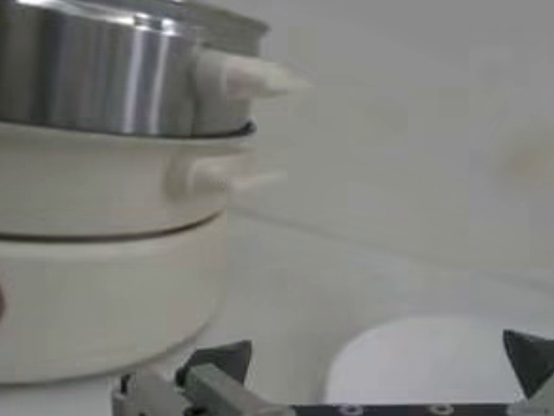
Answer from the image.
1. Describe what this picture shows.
A blurry close view of a white surface with a stacked cooking pot that has a metal top section and cream lower sections, a round white object beside it, and the dark tips of a gripper at the bottom edge.
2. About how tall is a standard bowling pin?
About 38 cm (15 inches).
3. From where this photo was taken, how far away is the plate @ (424, 358)?
roughly 44.6 cm
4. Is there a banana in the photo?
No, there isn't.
5. how far past the point at (59, 312) is the point at (377, 163), depth-wise
roughly 35.9 cm
6. Now find how far the point at (305, 273) is from the plate @ (424, 358).
roughly 18.5 cm
